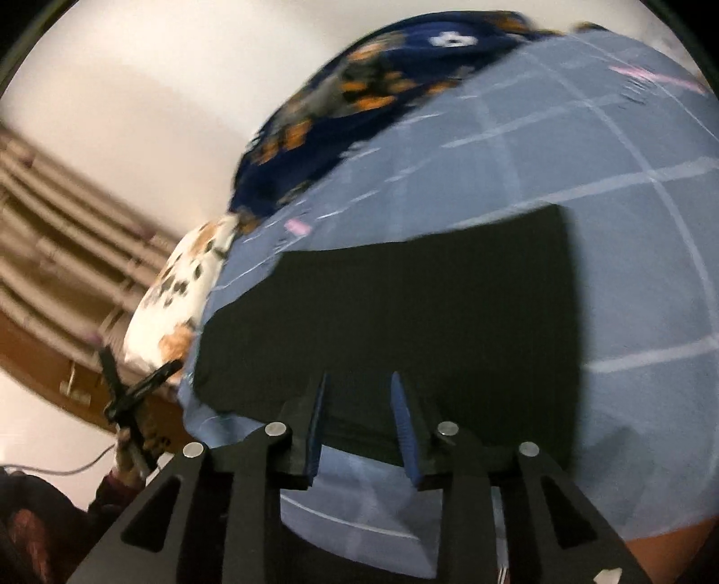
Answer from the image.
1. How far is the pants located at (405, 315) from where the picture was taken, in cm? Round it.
20cm
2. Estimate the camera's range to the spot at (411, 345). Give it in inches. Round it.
7in
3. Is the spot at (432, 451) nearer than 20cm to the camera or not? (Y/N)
Y
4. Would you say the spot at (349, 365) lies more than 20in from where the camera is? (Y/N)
N
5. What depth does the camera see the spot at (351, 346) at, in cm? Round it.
23cm
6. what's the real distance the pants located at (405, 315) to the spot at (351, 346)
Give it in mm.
54mm
